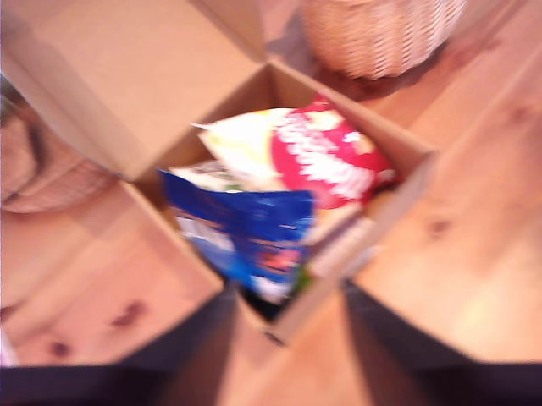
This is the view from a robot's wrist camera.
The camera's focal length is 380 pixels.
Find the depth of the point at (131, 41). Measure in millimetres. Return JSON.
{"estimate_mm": 415}
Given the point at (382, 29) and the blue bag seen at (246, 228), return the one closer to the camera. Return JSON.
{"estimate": "blue bag seen at (246, 228)"}
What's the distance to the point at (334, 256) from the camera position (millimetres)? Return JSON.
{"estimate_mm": 341}
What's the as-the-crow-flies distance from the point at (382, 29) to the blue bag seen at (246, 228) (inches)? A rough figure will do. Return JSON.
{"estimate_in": 10}
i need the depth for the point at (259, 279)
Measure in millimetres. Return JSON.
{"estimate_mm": 288}
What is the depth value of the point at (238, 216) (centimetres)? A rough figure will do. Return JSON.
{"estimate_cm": 25}
